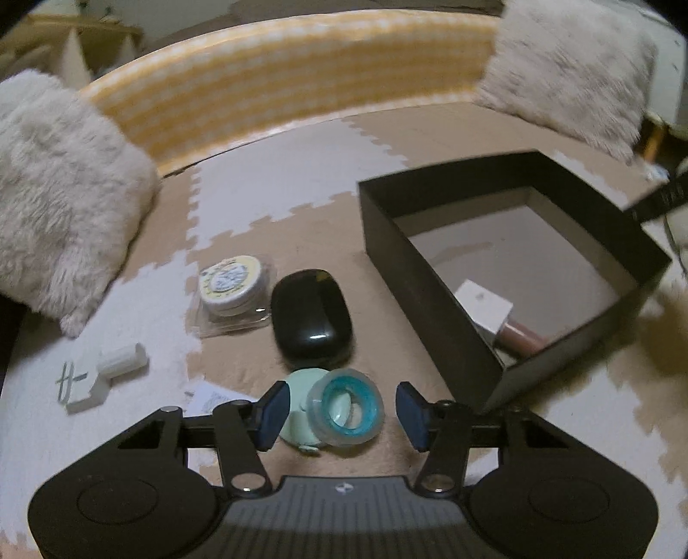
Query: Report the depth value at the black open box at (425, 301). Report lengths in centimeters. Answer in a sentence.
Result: The range from the camera to the black open box at (425, 301) is 18.0 centimeters.
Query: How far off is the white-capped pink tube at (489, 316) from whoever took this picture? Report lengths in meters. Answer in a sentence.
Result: The camera sees the white-capped pink tube at (489, 316) at a depth of 0.191 meters.
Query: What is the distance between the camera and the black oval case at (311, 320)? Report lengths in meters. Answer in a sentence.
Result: Relative to the camera, the black oval case at (311, 320) sits at a depth of 0.201 meters.
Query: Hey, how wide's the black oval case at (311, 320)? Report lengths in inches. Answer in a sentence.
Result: To grasp the black oval case at (311, 320), the gripper must open about 2.0 inches.
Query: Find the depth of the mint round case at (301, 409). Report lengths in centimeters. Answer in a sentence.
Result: The mint round case at (301, 409) has a depth from the camera of 17.9 centimeters.
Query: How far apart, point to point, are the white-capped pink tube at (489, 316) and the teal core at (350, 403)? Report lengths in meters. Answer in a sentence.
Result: A string stretched from the white-capped pink tube at (489, 316) to the teal core at (350, 403) would measure 0.104 meters.
